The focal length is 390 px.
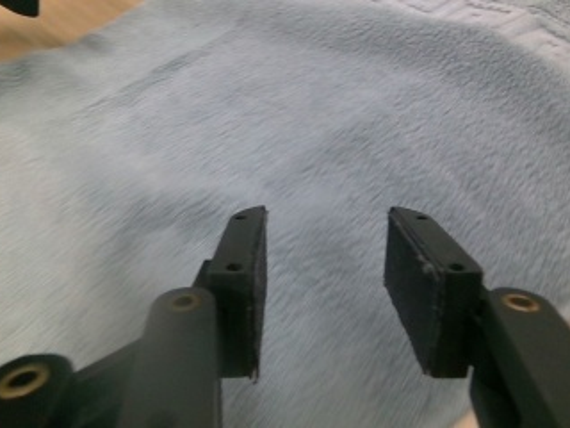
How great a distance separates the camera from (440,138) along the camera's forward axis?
0.20 meters

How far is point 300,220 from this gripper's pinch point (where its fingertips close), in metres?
0.07

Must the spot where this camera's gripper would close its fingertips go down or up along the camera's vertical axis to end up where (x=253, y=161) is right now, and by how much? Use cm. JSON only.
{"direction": "up", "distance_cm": 3.5}

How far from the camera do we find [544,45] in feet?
0.70

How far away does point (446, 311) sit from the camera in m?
0.07

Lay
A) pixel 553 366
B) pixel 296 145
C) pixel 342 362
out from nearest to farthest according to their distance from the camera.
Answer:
pixel 553 366, pixel 342 362, pixel 296 145

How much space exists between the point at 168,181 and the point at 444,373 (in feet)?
0.58

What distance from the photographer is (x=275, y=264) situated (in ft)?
0.57

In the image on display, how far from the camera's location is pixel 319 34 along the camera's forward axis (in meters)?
0.26

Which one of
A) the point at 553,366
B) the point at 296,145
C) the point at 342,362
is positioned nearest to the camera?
the point at 553,366

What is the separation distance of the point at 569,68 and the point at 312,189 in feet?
0.50

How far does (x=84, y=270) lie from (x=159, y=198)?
51 millimetres

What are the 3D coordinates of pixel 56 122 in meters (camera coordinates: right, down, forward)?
(-0.155, -0.062, 0.265)

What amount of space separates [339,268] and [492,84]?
136mm

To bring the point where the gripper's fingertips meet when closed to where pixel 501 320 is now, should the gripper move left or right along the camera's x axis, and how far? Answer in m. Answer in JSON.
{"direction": "right", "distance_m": 0.024}

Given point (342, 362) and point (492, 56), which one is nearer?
point (342, 362)

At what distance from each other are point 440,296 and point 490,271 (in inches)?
4.02

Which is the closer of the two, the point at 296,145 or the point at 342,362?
the point at 342,362

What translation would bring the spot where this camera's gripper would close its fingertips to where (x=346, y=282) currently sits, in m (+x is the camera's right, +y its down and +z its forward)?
(0.015, 0.023, 0.053)

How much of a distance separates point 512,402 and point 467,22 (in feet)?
0.79

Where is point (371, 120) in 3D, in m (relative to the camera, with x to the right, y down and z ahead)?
(0.047, -0.051, 0.211)

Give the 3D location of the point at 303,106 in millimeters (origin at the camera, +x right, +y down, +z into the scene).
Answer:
(11, -64, 228)

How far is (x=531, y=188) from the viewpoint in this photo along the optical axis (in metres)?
0.17

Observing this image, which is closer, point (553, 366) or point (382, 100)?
point (553, 366)

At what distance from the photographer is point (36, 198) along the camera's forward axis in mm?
227

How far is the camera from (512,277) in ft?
0.50

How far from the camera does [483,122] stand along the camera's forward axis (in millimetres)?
197
